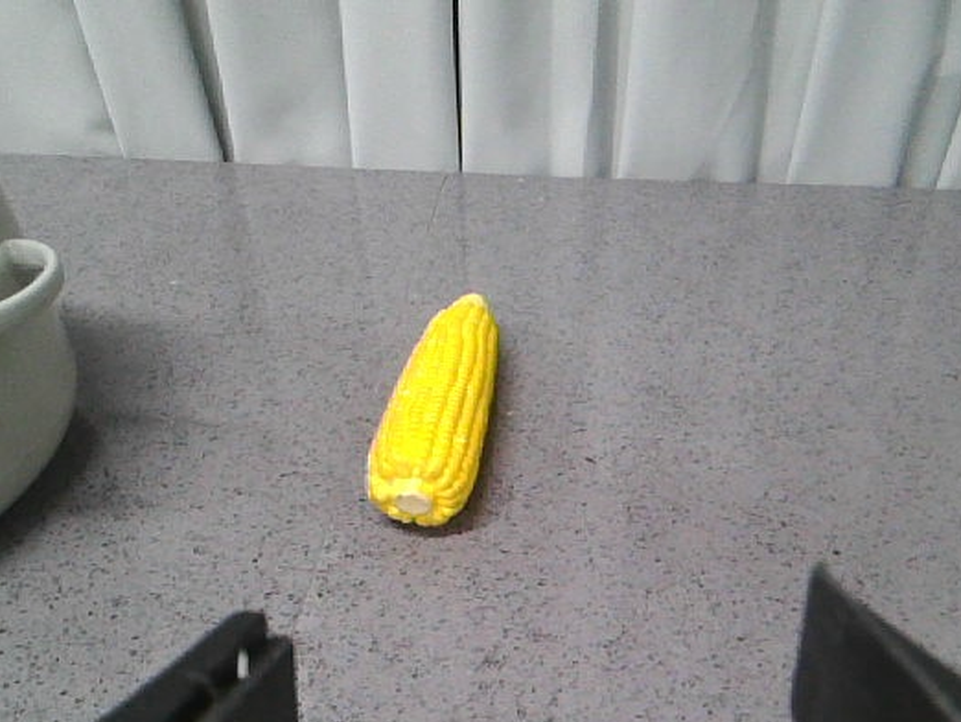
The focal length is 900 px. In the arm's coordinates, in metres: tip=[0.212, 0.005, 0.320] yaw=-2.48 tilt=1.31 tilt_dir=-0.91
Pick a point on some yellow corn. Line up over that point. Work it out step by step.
Yellow corn: at (428, 442)
Going straight down, the gripper lands: below the image
Offset right in the image ≈ -0.050 m
Offset up in the image ≈ 0.249 m
Image right, in the arm's axes = (cos(yaw), sin(yaw)) = (cos(-2.48), sin(-2.48)) = (-0.789, -0.614)
Image up, in the arm's axes = (-sin(yaw), cos(yaw)) = (0.614, -0.789)
Move = offset right × image right + offset up × image up = -0.050 × (-0.789, -0.614) + 0.249 × (0.614, -0.789) = (0.192, -0.166) m
Target = tip + move = (0.212, 0.005) + (0.192, -0.166) = (0.404, -0.161) m
Length of the move = √(0.192² + (-0.166)²) = 0.254 m
Lined up before the move (within 0.02 m)? 0.254 ≥ 0.02, so no
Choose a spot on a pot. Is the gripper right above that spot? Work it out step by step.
Pot: at (6, 360)
Going straight down, the gripper lands: below the image
Offset right in the image ≈ -0.224 m
Offset up in the image ≈ 0.254 m
Image right, in the arm's axes = (cos(yaw), sin(yaw)) = (cos(-2.48), sin(-2.48)) = (-0.789, -0.614)
Image up, in the arm's axes = (-sin(yaw), cos(yaw)) = (0.614, -0.789)
Move = offset right × image right + offset up × image up = -0.224 × (-0.789, -0.614) + 0.254 × (0.614, -0.789) = (0.333, -0.063) m
Target = tip + move = (0.212, 0.005) + (0.333, -0.063) = (0.545, -0.058) m
Length of the move = √(0.333² + (-0.063)²) = 0.339 m
Lined up (within 0.02 m)? 0.339 ≥ 0.02, so no
